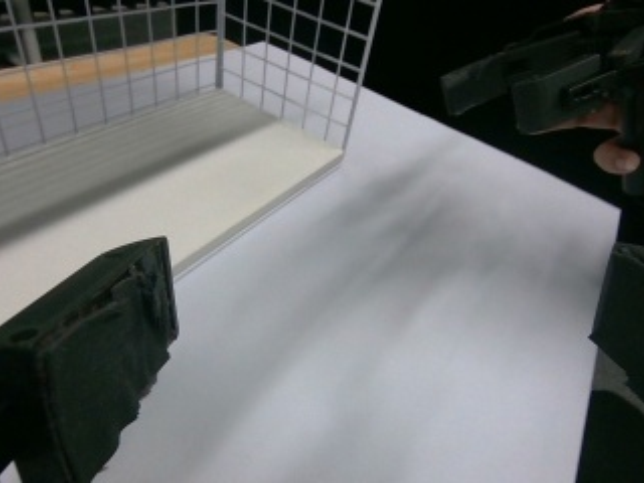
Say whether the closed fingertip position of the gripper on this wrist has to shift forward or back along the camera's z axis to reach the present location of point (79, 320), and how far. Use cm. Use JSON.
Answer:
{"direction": "back", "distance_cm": 5.4}

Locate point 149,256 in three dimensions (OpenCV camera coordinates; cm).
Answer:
(-2.9, 0.3, 7.5)

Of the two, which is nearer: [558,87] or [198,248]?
[558,87]

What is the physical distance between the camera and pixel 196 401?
0.221m

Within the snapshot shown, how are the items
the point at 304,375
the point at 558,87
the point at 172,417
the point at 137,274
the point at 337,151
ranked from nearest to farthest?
the point at 137,274 → the point at 558,87 → the point at 172,417 → the point at 304,375 → the point at 337,151

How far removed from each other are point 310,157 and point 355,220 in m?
0.074

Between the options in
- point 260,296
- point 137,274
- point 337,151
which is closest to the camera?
point 137,274

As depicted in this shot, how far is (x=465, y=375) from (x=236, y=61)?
447 millimetres

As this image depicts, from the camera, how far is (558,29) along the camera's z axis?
0.849 feet

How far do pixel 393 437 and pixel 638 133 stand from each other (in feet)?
0.786

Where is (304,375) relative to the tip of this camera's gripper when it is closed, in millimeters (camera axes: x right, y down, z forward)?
(-25, 67, 130)

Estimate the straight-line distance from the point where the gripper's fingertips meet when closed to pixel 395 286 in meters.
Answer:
0.199

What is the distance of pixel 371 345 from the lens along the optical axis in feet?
0.872

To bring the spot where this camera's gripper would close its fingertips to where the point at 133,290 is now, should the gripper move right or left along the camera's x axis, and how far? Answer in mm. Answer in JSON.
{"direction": "left", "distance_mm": 45}

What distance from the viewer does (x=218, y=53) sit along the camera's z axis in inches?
17.07

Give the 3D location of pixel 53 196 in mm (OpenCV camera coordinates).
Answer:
(-173, -29, 290)

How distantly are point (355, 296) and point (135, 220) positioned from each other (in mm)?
152

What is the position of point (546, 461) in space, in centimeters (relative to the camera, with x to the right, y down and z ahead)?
(12.2, 11.9, 22.9)

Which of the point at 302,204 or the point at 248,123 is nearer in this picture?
the point at 302,204

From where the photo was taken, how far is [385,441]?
0.730ft

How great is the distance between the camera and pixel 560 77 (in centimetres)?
18.2

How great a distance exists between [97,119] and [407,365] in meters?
0.317

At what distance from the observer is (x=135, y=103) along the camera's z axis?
39.9cm

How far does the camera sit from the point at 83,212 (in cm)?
28.4

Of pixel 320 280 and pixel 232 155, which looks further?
pixel 232 155

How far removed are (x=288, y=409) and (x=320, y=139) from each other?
0.261 meters

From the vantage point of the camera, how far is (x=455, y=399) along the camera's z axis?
24.7 cm
